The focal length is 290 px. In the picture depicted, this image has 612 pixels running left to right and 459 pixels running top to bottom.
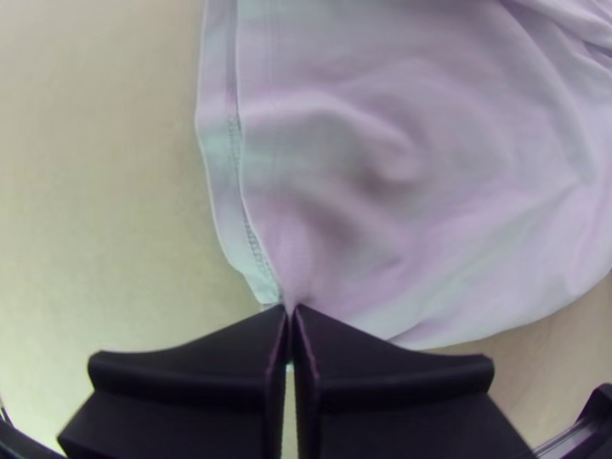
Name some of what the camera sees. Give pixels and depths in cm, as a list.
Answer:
- hem (242, 212): 11.3 cm

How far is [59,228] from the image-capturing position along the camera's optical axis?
0.11m

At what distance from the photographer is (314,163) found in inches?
4.49

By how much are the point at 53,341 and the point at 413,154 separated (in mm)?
212

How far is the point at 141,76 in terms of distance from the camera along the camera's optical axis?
0.355ft

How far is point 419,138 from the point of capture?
0.12 m

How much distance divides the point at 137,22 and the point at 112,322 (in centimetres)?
15.5

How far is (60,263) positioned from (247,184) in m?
0.11

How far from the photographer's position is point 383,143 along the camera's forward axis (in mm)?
114

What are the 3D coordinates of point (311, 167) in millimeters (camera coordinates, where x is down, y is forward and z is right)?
(-24, 114, 2)

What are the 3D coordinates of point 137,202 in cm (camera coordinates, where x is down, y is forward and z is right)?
(-1.2, 11.2, -7.3)

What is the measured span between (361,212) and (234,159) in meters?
0.06

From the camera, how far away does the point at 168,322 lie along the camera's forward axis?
0.381 feet

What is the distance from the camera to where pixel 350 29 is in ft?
0.36

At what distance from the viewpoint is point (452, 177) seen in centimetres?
11.9
